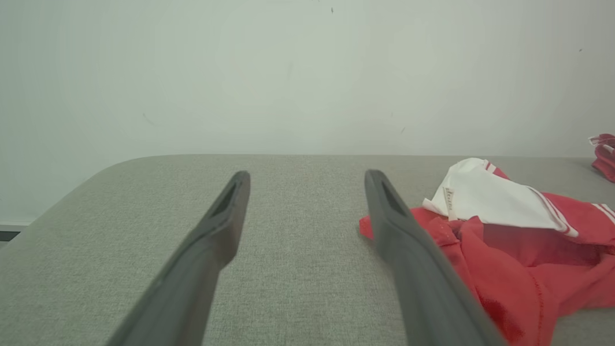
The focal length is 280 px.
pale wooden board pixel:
not in the image
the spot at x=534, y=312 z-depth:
7.3 inches
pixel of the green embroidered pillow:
not in the image
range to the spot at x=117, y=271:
10.1 inches
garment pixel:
x=517, y=234
